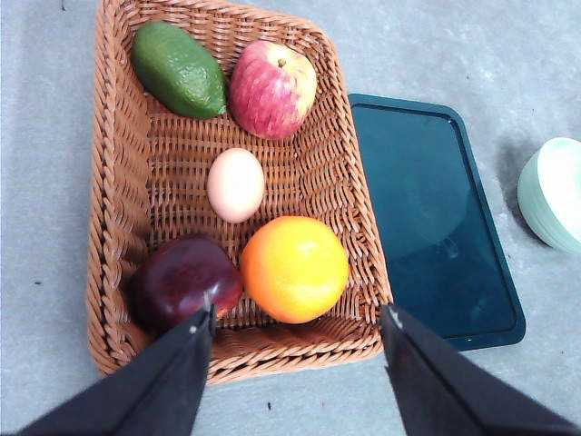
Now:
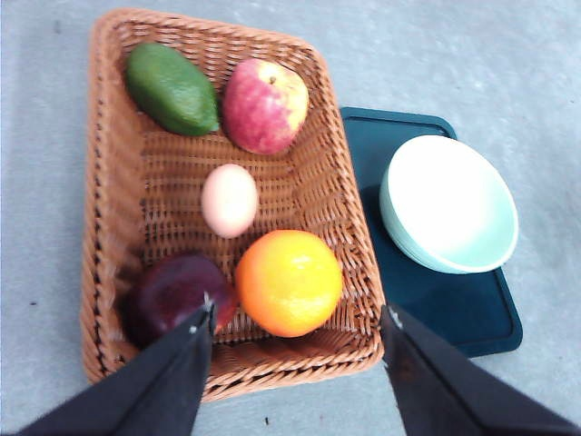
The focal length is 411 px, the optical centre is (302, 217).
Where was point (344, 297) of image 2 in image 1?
[349, 285]
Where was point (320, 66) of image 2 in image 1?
[330, 51]
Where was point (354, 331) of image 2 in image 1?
[359, 320]
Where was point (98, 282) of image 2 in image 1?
[104, 262]
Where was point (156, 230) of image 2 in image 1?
[162, 212]
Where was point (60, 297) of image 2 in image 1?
[64, 277]
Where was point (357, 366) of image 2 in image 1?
[361, 354]
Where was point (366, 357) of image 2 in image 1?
[370, 345]
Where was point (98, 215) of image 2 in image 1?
[105, 195]
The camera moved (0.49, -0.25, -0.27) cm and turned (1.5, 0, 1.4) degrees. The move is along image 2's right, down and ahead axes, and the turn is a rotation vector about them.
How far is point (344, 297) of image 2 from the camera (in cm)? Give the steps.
In image 1: (349, 285)
Lens distortion: small
Without the rotation = (349, 285) rotated by (-1.5, 0, -1.4) degrees = (351, 295)
Disparity in x = 351 - 344 = 7 px, too small to triangulate
Depth ≈ 32.0 cm
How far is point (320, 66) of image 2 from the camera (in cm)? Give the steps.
In image 1: (330, 51)
Lens distortion: small
Without the rotation = (330, 51) rotated by (-1.5, 0, -1.4) degrees = (326, 63)
Disparity in x = 326 - 320 = 6 px, too small to triangulate
Depth ≈ 38.3 cm
